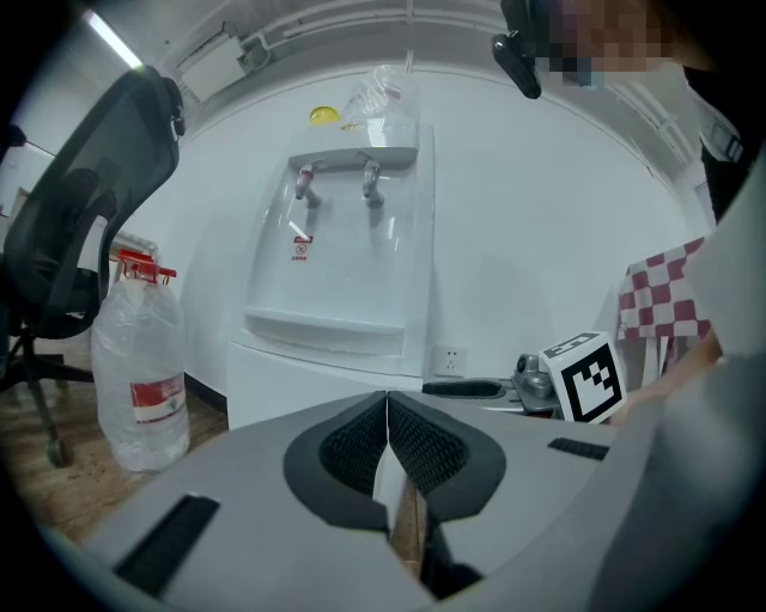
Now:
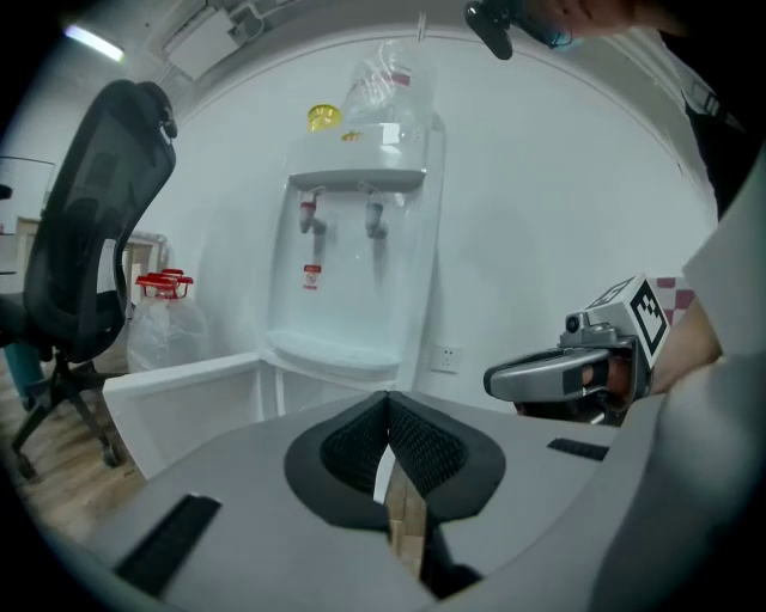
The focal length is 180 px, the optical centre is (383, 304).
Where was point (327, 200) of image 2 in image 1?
[323, 179]
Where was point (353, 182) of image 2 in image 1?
[350, 163]
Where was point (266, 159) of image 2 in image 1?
[263, 172]
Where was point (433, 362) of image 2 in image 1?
[436, 366]
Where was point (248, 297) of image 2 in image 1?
[232, 304]
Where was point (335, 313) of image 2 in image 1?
[326, 285]
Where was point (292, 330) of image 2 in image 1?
[275, 308]
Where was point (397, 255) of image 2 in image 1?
[395, 221]
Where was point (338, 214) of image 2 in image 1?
[333, 190]
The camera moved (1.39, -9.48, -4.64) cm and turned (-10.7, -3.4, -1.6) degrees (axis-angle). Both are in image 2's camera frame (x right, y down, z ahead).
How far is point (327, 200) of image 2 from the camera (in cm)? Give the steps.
Same point in image 1: (323, 179)
Lens distortion: too large to triangulate
Depth by eye: about 28.9 cm
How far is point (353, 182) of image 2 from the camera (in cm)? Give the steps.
Same point in image 1: (350, 163)
Lens distortion: too large to triangulate
Depth by eye: about 27.0 cm
